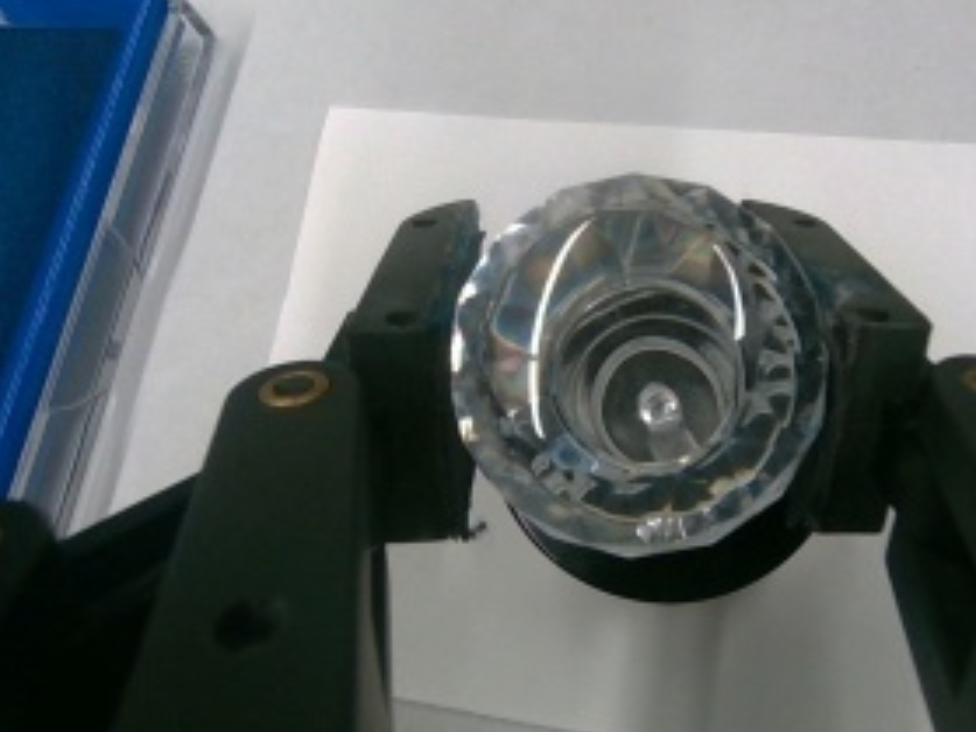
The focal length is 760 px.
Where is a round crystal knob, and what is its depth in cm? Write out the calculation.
Location: (638, 358)
Edges: (638, 176), (638, 555)
Size in pixels = 555 - 176 = 379 px
True size ≈ 4.2 cm
Depth = focal length · true size / size in pixels = 760 · 4.2 / 379 = 8.4 cm
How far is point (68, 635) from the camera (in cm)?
6.2
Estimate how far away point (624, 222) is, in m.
0.089
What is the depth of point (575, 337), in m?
0.087
